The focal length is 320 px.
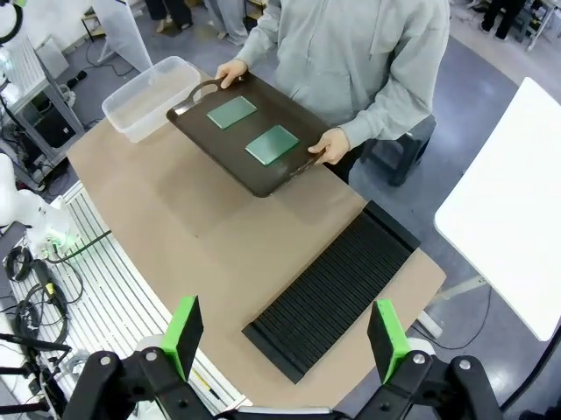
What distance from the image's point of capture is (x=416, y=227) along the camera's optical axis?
180.2 centimetres

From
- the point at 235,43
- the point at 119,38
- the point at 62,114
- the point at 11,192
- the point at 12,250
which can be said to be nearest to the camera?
the point at 11,192

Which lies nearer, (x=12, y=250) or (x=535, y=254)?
(x=535, y=254)

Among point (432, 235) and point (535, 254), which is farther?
point (432, 235)

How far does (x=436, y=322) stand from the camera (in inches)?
60.17

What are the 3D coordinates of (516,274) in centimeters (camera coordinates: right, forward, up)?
(73.3, 78.1, -18.0)

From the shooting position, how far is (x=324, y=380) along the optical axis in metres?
0.69

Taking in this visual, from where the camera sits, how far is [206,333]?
74.0cm

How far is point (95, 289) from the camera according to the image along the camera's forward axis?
906 mm

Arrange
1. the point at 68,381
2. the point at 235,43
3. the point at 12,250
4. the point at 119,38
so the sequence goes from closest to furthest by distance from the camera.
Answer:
the point at 68,381 → the point at 12,250 → the point at 119,38 → the point at 235,43

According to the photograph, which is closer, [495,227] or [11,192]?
[11,192]

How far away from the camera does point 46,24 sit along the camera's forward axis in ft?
6.99

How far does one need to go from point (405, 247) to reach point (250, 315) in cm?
44.0

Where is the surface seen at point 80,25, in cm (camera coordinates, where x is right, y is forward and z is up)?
(-215.4, 245.4, 204.8)

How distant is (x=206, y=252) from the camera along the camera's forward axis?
82.1 cm

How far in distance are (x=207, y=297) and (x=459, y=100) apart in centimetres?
250.9

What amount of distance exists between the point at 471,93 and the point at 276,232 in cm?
246.2

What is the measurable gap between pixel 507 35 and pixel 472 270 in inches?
127.52

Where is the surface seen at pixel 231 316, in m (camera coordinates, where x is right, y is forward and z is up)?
(-0.123, 0.758, -0.249)

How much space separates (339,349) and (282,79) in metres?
0.75

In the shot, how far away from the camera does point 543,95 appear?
1095mm

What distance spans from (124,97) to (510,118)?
1500 millimetres

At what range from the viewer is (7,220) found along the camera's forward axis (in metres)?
0.66
